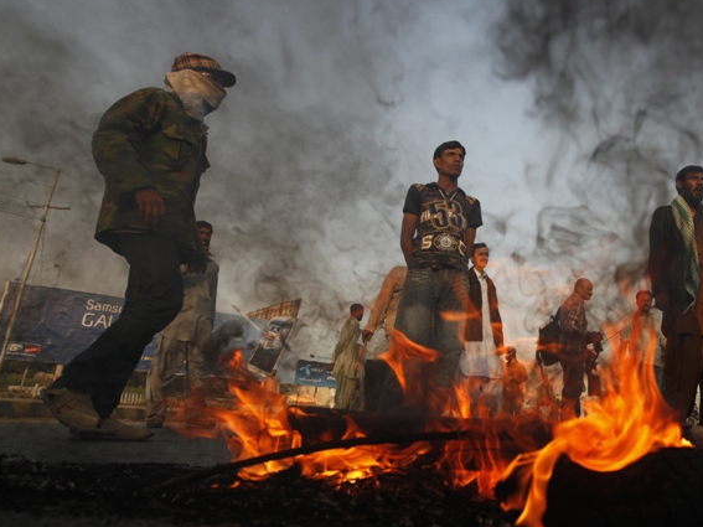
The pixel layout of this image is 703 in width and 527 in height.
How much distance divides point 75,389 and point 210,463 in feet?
3.62

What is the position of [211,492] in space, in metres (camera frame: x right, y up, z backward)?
(-0.50, -0.83, -1.78)

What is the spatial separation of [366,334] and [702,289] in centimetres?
488

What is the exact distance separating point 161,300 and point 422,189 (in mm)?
2757

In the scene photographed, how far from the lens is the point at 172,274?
12.2 feet

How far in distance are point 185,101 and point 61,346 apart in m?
15.3

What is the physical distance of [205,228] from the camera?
7269 millimetres

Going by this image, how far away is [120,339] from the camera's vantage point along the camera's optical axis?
3.42 m

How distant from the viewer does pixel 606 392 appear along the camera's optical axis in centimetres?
216

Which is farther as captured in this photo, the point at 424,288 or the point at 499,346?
the point at 499,346

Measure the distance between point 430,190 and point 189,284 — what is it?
3893 mm

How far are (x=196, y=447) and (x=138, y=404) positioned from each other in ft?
29.3

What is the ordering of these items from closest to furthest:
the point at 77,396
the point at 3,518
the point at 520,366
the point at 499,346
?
the point at 3,518
the point at 77,396
the point at 499,346
the point at 520,366

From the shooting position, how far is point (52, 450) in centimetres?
284

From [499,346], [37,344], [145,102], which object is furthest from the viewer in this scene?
[37,344]

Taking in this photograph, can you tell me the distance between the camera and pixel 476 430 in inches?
76.7

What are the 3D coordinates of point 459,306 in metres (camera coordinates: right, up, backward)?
(1.00, -0.40, -4.61)

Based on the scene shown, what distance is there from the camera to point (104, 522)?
4.65ft

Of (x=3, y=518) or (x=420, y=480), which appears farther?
(x=420, y=480)

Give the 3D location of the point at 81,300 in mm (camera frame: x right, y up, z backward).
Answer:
(-9509, -1311, -17386)

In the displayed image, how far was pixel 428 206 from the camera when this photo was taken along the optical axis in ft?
16.0

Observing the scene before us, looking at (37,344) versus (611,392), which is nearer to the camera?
(611,392)

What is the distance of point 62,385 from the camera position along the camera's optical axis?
3.28m
